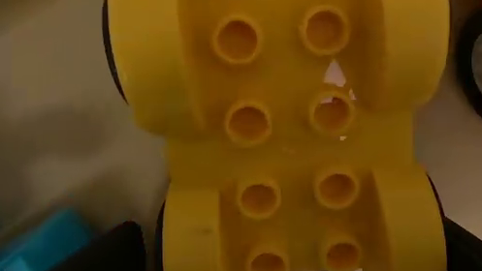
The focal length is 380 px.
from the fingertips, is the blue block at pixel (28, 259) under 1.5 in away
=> No
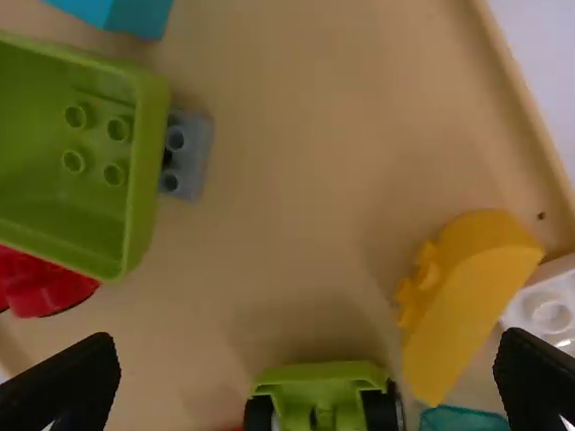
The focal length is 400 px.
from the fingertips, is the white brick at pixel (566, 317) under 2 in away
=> No
